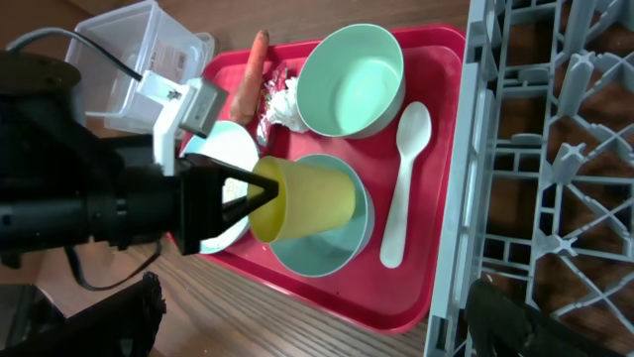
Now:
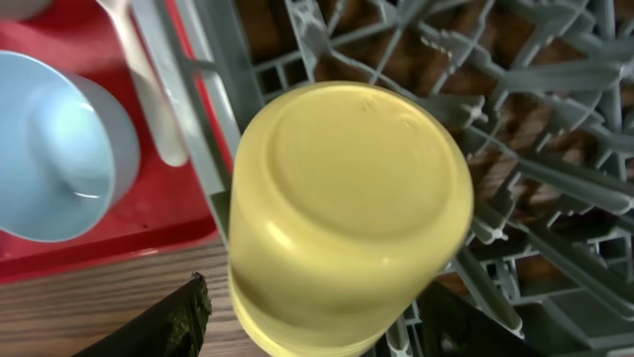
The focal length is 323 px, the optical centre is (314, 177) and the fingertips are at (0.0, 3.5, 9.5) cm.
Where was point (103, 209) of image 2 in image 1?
[336, 268]
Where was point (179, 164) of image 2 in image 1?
[392, 267]
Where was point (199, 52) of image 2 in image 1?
[464, 216]
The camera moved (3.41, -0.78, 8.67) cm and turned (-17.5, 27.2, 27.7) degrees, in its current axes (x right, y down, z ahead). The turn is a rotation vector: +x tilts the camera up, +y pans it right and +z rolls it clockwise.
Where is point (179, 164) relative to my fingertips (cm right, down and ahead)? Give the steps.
In image 1: (392, 267)
Lens distortion: small
Without the rotation = (392, 267) rotated by (17.5, -27.2, -27.7) degrees = (249, 160)
Parallax in x = 249 - 179 = 70 px
Pixels from centre = 249 - 314 = -65 px
Depth = (focal length * move right - pixels from centre * move ahead) / parallax = (323 * 3.41 - (-65) * 8.67) / 70 = (1101.43 - (-563.55)) / 70 = 1664.98 / 70 = 23.8 cm
Right of the camera = (x - centre x) * depth / focal length = (179 - 314) * 23.8 / 323 = -9.9 cm
Down from the camera = (y - centre y) * depth / focal length = (164 - 177) * 23.8 / 323 = -1.0 cm
Offset = (right, down, depth) - fingertips = (-9.9, -1.0, 23.8) - (0.0, 3.5, 9.5) = (-9.9, -4.5, 14.3) cm
Is that point where the fingertips would close? no
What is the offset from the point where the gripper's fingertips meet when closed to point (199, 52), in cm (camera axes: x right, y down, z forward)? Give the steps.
In image 1: (464, 216)
Lens distortion: small
Without the rotation = (464, 216) rotated by (17.5, -27.2, -27.7) degrees = (285, 85)
Parallax in x = 285 - 199 = 86 px
Pixels from centre = 285 - 314 = -29 px
Depth = (focal length * move right - pixels from centre * move ahead) / parallax = (323 * 3.41 - (-29) * 8.67) / 86 = (1101.43 - (-251.43)) / 86 = 1352.86 / 86 = 15.7 cm
Right of the camera = (x - centre x) * depth / focal length = (199 - 314) * 15.7 / 323 = -5.6 cm
Down from the camera = (y - centre y) * depth / focal length = (52 - 177) * 15.7 / 323 = -6.1 cm
Offset = (right, down, depth) - fingertips = (-5.6, -6.1, 15.7) - (0.0, 3.5, 9.5) = (-5.6, -9.6, 6.2) cm
Is that point where the fingertips would close? no
